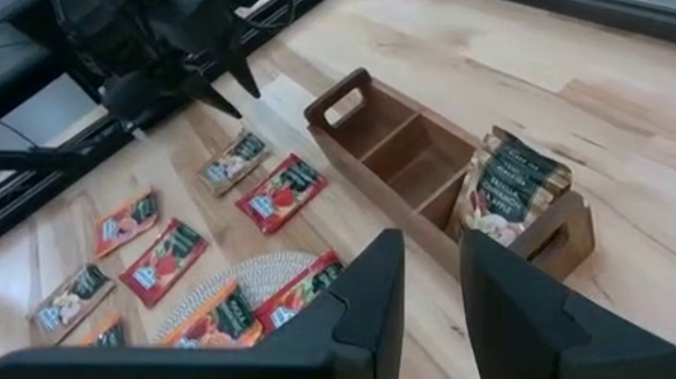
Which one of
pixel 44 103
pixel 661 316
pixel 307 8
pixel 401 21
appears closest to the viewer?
pixel 661 316

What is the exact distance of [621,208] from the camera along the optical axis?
31.4 cm

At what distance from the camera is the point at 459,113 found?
44.1cm

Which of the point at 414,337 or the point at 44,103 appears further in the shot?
the point at 44,103

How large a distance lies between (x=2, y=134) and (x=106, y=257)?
54.1cm

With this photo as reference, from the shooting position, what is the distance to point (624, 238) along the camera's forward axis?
30.1cm

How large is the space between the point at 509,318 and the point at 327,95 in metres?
0.374

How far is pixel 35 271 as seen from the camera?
57.5 centimetres

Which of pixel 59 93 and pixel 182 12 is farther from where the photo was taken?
pixel 59 93

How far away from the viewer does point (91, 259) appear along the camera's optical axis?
54.4 cm

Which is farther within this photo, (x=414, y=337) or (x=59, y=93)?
(x=59, y=93)

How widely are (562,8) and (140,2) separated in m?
0.395

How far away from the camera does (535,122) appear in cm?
39.4

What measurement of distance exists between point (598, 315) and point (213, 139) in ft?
1.857

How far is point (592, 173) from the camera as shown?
34.0 centimetres

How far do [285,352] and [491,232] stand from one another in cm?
28.5

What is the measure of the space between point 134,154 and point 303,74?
243 millimetres

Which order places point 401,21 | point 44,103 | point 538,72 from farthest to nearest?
point 44,103 → point 401,21 → point 538,72

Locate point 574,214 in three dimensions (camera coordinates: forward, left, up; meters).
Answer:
(0.269, -0.135, -0.014)

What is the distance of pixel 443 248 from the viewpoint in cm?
31.0

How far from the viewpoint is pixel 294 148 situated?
0.516 m

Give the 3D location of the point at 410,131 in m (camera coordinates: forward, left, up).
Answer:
(0.392, -0.059, 0.047)

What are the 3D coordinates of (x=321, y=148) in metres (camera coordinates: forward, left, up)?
(0.448, 0.014, 0.038)
